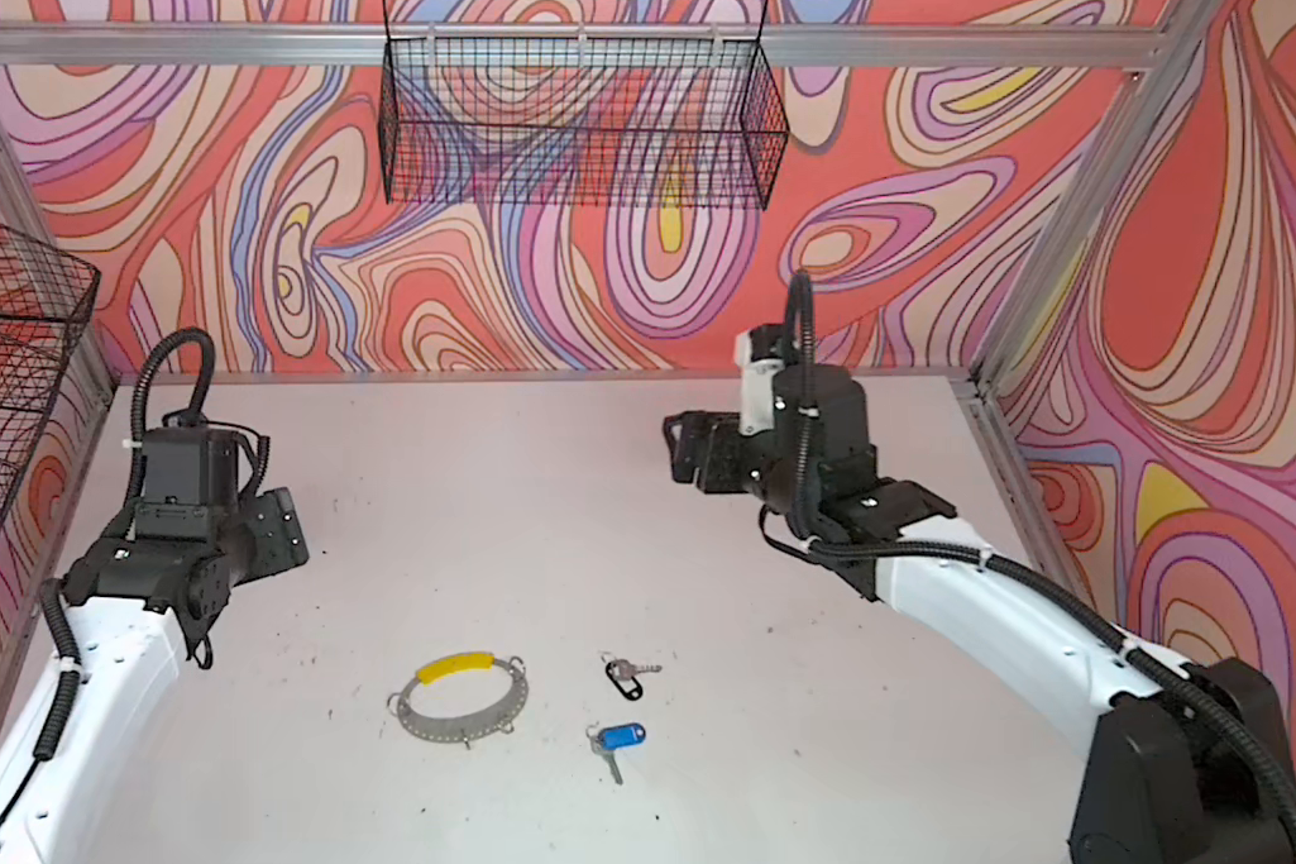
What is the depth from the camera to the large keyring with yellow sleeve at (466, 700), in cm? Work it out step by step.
Edges: (404, 725), (529, 674)
True span ≈ 13.6 cm
Span in the image = √((529 − 404)² + (725 − 674)²) = 135 px
Focal length ≈ 930 px
Depth = focal length × true span ÷ span in the image = 930 × 13.6 ÷ 135 = 93.7 cm
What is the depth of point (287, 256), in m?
1.143
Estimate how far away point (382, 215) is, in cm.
110.4
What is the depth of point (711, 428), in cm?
78.4
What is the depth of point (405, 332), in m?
1.231
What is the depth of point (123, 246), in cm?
112.0
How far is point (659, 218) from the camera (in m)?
1.121
